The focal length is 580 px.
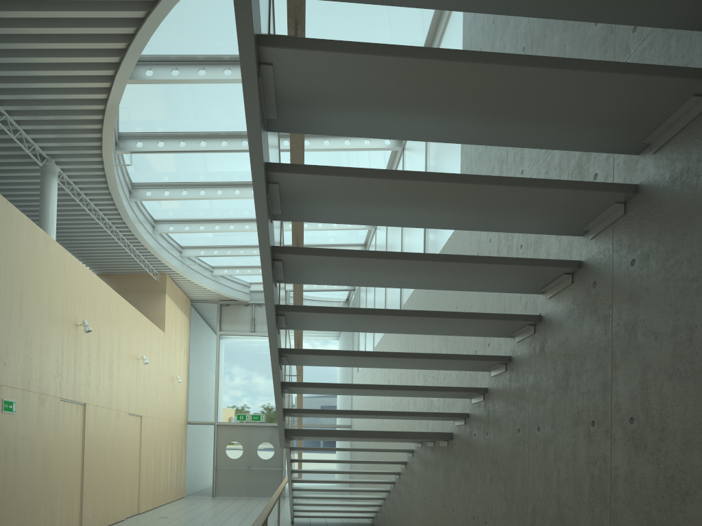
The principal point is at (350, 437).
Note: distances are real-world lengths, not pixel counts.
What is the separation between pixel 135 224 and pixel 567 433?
32.1 feet

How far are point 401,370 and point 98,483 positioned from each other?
17.4 feet

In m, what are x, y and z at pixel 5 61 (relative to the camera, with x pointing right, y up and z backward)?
(-3.47, 3.78, -5.86)

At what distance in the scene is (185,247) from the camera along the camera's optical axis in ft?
44.1

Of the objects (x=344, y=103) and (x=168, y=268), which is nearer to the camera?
(x=344, y=103)

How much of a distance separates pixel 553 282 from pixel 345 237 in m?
10.8

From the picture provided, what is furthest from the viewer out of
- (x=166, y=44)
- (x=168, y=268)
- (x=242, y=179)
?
(x=168, y=268)

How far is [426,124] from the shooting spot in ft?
7.22

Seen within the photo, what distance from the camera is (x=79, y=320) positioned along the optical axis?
28.2 feet

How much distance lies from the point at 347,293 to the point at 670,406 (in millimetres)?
15651

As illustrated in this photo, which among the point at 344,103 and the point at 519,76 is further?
the point at 344,103

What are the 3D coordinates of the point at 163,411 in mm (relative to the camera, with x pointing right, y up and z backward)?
(-4454, 599, -13835)

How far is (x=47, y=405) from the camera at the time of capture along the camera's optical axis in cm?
761

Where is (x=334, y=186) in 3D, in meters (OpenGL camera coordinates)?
(-0.07, 1.03, -2.38)

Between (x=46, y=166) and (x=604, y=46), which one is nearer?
(x=604, y=46)

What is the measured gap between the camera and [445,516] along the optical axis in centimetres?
547

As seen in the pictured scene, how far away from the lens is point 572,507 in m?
2.90

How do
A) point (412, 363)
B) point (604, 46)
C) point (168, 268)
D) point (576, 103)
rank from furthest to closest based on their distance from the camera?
point (168, 268) → point (412, 363) → point (604, 46) → point (576, 103)

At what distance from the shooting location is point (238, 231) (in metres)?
11.9

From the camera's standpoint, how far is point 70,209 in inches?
386

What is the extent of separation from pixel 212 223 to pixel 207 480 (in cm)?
754

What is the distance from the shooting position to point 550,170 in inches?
128

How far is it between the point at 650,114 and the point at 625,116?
0.08m
